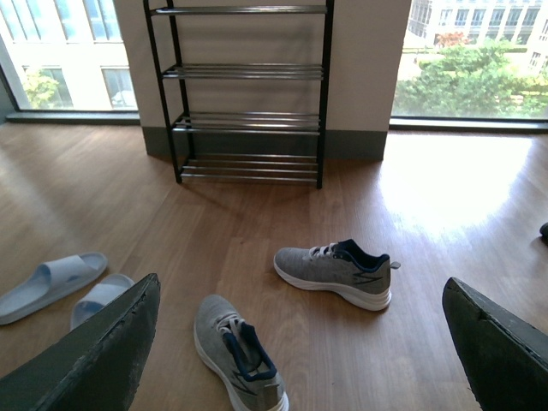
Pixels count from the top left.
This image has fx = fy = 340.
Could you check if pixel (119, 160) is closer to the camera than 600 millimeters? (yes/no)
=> No.
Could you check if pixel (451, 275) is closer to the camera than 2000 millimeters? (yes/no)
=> Yes.
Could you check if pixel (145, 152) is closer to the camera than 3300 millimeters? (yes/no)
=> Yes.
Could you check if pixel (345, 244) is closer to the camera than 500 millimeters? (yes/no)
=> No.
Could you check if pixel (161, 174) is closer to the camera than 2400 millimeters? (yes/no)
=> Yes.
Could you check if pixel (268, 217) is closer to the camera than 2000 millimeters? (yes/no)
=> Yes.
